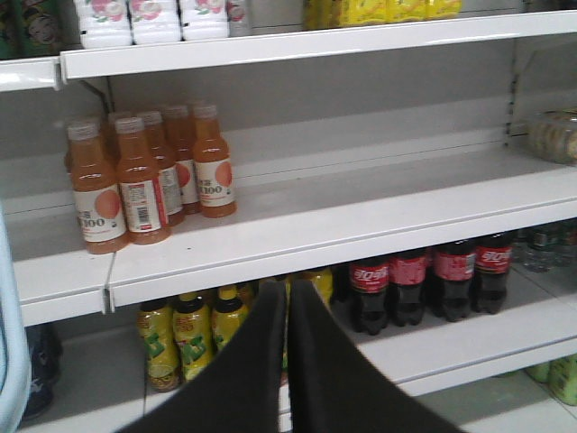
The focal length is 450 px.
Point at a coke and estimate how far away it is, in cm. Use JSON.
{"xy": [493, 247], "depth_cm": 89.7}
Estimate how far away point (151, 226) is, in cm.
70.7
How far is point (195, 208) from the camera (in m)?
0.82
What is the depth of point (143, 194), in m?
0.69
